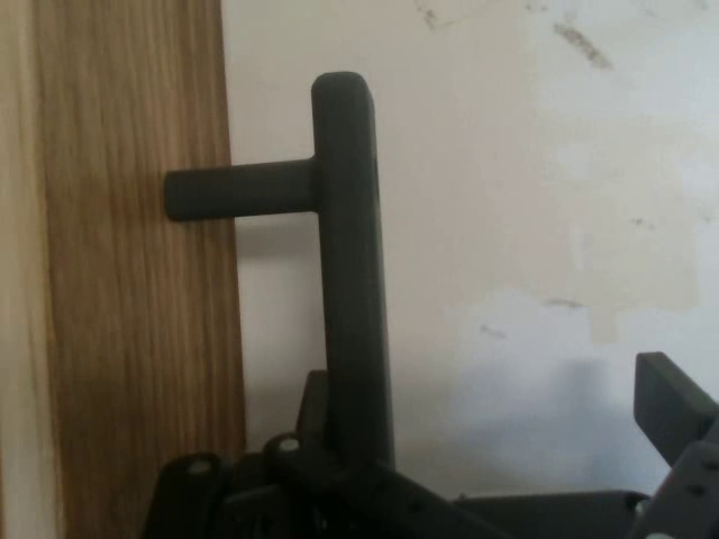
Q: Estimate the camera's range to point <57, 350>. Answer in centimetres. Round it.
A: 14 cm
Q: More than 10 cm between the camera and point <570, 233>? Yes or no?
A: yes
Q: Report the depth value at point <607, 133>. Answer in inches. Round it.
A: 9 in
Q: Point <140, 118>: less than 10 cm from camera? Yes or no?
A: no
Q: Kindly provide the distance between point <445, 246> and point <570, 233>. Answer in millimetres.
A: 41 mm
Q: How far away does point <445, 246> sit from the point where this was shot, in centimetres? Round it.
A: 23 cm
